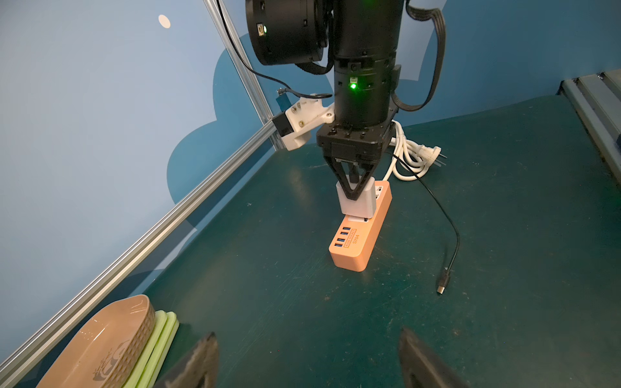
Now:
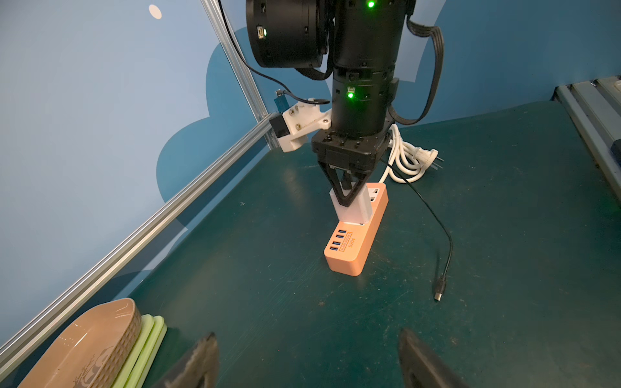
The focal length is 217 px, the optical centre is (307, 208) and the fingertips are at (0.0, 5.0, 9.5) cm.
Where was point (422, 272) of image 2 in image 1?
[425, 266]
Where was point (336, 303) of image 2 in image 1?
[341, 297]
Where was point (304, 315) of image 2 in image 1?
[310, 309]
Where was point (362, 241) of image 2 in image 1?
[366, 237]
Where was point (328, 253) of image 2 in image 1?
[333, 250]
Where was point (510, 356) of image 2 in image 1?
[512, 346]
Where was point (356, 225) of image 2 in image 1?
[360, 222]
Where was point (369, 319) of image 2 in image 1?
[373, 313]
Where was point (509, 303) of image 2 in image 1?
[512, 295]
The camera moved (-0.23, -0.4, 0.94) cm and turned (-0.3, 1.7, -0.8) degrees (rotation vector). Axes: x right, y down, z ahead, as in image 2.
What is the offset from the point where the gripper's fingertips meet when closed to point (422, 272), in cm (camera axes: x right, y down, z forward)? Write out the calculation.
In image 1: (425, 266)
Lens distortion: small
Corrected for the turn = (425, 266) rotated by (0.3, -1.7, 0.8) degrees = (416, 265)
Disparity in y = 265 - 272 = -7 px, too small to triangulate
Depth ~ 26.0 cm
Right of the camera ~ 13.8 cm
Down from the camera ~ 7.1 cm
Offset = (right, down, depth) - fingertips = (13.8, 7.1, 26.0) - (0.0, 5.0, 9.5) = (13.8, 2.1, 16.5) cm
Is that point where the fingertips would close? no
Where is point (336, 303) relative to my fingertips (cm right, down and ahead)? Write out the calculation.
In image 1: (341, 297)
Lens distortion: small
Corrected for the turn = (341, 297) rotated by (0.3, -1.7, 0.8) degrees = (333, 296)
Disparity in y = 296 - 303 = -7 px, too small to triangulate
Depth ~ 27.1 cm
Right of the camera ~ 3.6 cm
Down from the camera ~ 11.0 cm
Offset = (right, down, depth) - fingertips = (3.6, 11.0, 27.1) - (0.0, 5.0, 9.5) = (3.6, 6.0, 17.6) cm
Is that point where the fingertips would close? no
